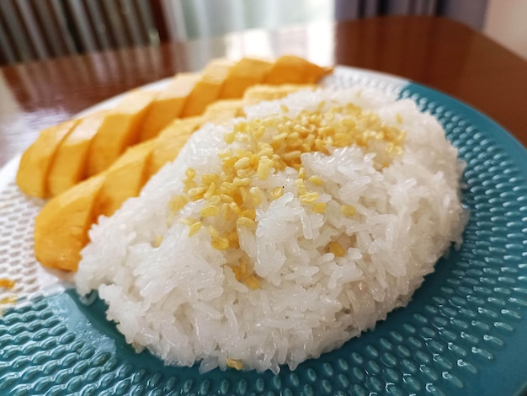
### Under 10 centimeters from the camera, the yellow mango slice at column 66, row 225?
no

